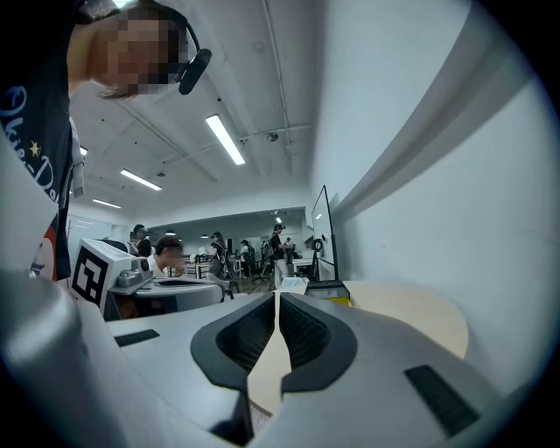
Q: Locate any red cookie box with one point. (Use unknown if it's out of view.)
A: unknown
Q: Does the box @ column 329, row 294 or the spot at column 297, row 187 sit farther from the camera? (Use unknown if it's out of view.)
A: The spot at column 297, row 187 sits farther back.
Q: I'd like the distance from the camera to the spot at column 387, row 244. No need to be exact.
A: Its depth is about 0.8 m.
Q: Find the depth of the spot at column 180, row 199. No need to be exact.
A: Roughly 4.0 m.
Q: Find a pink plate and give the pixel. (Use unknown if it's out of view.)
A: unknown
